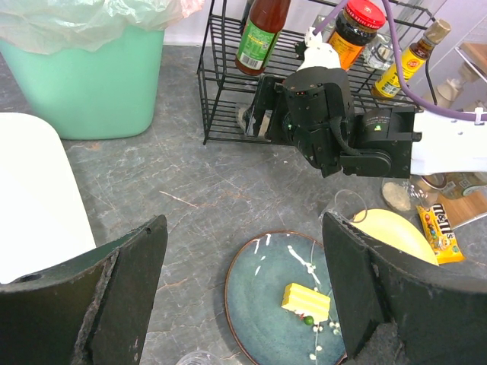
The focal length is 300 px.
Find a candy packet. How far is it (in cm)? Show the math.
Location: (438, 232)
Opposite edges: (428, 208), (451, 261)
Apparent size = sqrt((451 - 428)^2 + (261 - 208)^2) = 58 px
Real size: about 11.3 cm
Depth = focal length * real size / apparent size = 300 * 11.3 / 58 = 58.4 cm
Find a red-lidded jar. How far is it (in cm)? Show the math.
Location: (359, 22)
Opposite edges: (336, 18), (368, 43)
Apparent size = sqrt((368 - 336)^2 + (43 - 18)^2) = 41 px
Real size: about 6.0 cm
Depth = focal length * real size / apparent size = 300 * 6.0 / 41 = 43.9 cm
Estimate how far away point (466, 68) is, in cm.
57.7
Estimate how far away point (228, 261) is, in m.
0.470
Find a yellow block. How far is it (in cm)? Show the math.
Location: (301, 300)
Opposite edges: (284, 294), (328, 313)
Apparent size = sqrt((328 - 284)^2 + (313 - 294)^2) = 48 px
Real size: about 7.0 cm
Depth = focal length * real size / apparent size = 300 * 7.0 / 48 = 43.8 cm
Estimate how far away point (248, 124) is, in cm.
51.5
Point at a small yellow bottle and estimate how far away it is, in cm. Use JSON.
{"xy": [415, 56], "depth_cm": 48.7}
